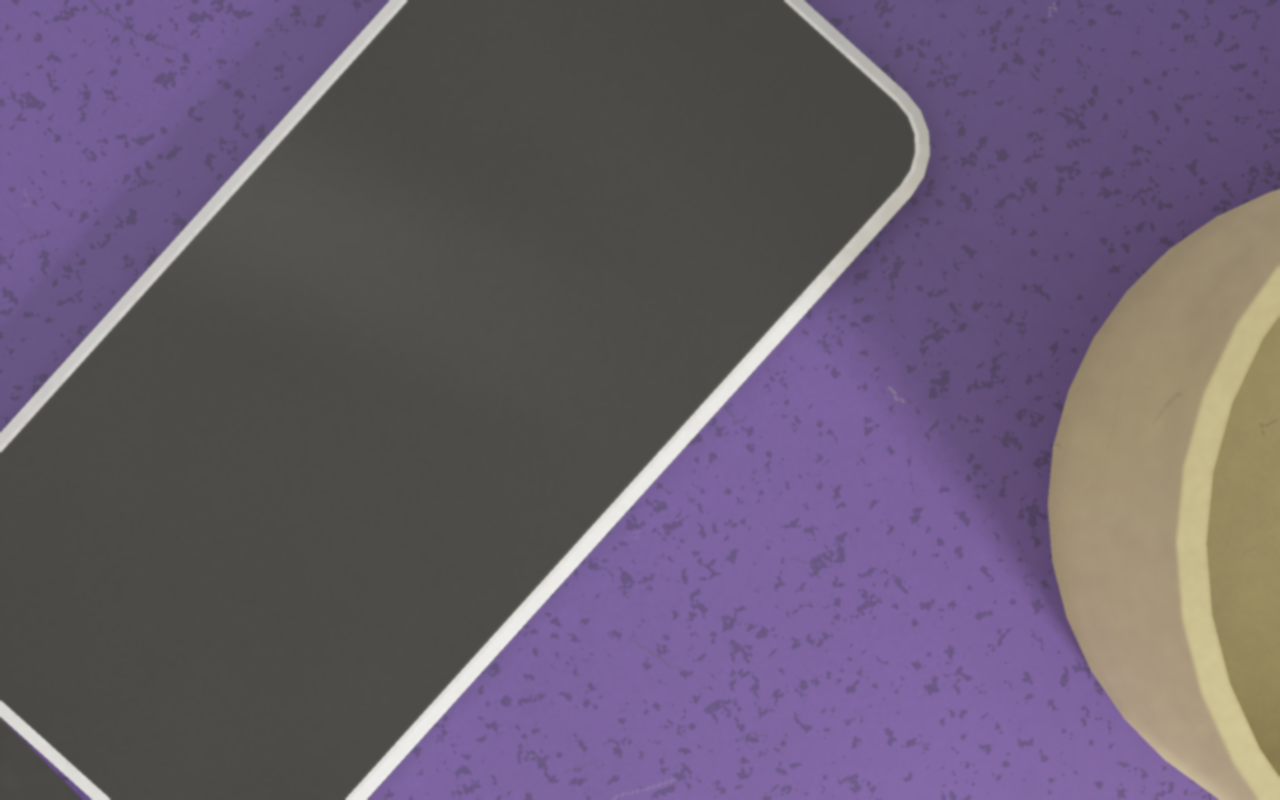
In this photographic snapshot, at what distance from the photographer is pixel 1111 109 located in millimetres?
325

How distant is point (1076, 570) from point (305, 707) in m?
0.103

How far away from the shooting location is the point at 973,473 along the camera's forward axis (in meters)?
0.325

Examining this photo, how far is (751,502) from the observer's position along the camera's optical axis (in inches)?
12.81

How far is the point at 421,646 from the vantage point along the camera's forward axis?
317mm

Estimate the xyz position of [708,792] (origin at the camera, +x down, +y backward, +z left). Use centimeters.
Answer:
(5.3, -32.6, -0.9)

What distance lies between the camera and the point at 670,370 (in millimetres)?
317

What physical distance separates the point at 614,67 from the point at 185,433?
2.94 inches

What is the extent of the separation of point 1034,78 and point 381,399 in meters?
0.098

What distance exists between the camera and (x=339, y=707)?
1.042 ft

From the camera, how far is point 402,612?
31.7cm

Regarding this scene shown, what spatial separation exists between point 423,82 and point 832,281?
0.198 ft

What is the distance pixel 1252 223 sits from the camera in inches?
11.23

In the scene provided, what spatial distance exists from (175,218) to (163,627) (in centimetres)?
5.5

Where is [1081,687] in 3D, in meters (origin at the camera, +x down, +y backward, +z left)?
(0.039, -0.325, -0.060)

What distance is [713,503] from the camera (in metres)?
0.325

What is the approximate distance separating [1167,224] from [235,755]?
0.473ft

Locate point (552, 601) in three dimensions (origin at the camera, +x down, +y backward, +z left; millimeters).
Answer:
(27, -326, 12)
